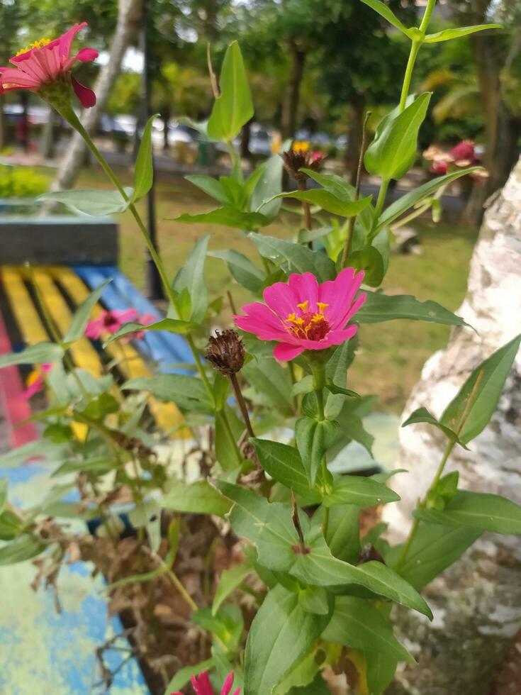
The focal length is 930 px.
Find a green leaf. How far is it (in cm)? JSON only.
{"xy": [354, 575], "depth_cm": 42.9}
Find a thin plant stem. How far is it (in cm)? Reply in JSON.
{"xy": [356, 192], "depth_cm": 44.0}
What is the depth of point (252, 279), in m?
0.492
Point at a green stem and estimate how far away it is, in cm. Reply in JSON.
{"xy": [143, 230], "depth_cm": 45.5}
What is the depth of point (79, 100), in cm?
45.7
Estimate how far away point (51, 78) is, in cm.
44.4
